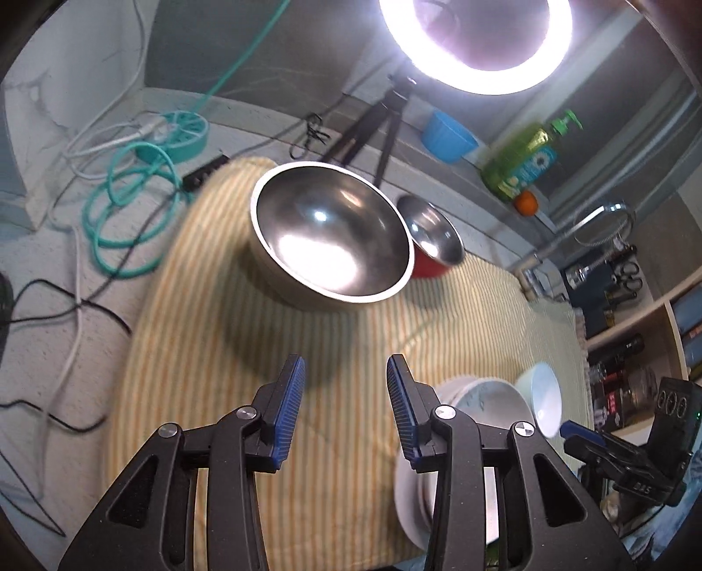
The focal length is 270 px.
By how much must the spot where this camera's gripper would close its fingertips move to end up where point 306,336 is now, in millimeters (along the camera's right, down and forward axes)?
(-34, 3, 97)

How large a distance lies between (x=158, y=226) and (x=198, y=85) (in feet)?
0.89

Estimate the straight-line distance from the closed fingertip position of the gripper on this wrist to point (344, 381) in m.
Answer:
0.10

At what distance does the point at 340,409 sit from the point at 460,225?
0.46 m

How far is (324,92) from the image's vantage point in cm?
32.8

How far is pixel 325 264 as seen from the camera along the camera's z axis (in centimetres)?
24.8

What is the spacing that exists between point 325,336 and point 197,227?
15.8cm

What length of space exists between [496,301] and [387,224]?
0.26 m

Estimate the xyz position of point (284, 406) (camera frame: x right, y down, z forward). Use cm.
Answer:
(-2.1, 3.8, 8.2)

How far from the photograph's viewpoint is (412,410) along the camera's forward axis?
0.08 m

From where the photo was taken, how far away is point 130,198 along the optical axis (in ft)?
0.74

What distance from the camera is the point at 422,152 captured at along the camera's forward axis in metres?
0.42

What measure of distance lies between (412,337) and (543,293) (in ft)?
1.15

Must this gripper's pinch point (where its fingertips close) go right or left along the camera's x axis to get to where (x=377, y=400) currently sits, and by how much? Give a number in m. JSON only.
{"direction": "right", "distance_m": 0.028}

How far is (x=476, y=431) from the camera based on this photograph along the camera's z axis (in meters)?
0.07

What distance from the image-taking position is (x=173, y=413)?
0.494 feet

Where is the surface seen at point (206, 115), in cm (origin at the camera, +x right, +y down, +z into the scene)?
(-23.0, -28.8, 32.8)

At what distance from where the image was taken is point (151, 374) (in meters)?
0.15

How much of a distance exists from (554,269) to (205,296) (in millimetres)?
880

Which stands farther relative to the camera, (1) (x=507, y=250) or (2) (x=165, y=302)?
(1) (x=507, y=250)

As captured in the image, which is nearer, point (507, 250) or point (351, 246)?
point (351, 246)

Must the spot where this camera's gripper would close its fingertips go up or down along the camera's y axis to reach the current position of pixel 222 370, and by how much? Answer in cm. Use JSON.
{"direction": "down", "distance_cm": 2.5}

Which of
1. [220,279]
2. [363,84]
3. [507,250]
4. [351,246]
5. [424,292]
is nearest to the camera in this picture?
[220,279]

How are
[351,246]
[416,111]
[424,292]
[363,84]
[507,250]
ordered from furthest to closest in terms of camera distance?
[507,250]
[416,111]
[363,84]
[424,292]
[351,246]

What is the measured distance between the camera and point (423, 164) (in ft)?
1.43

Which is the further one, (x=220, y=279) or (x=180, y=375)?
(x=220, y=279)

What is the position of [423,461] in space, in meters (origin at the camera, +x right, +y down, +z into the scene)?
(0.022, 0.048, 0.064)
